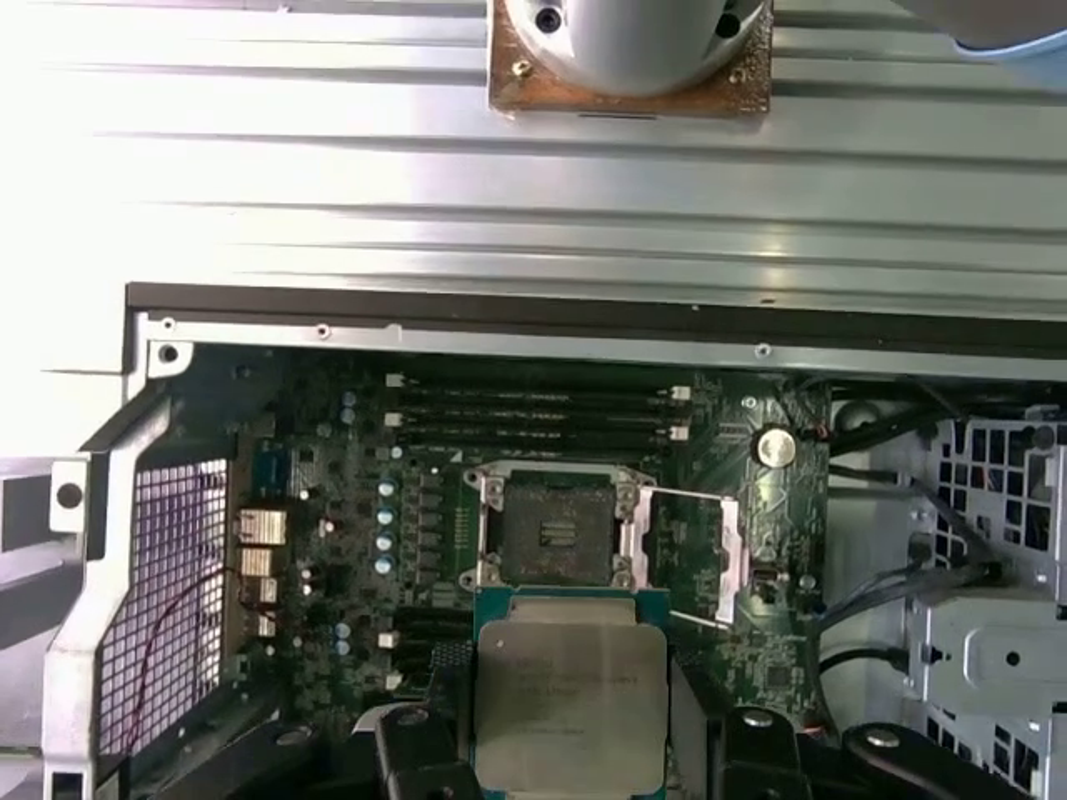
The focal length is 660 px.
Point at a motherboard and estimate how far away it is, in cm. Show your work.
Pixel: (424, 482)
Edges: (241, 538), (823, 557)
Size in pixels = √((823 − 241)² + (557 − 538)²) = 582 px
True size ≈ 29.8 cm
Depth = focal length × true size ÷ size in pixels = 660 × 29.8 ÷ 582 = 33.8 cm
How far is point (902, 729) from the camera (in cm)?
10.8
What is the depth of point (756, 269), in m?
0.374
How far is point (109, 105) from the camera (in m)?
0.383
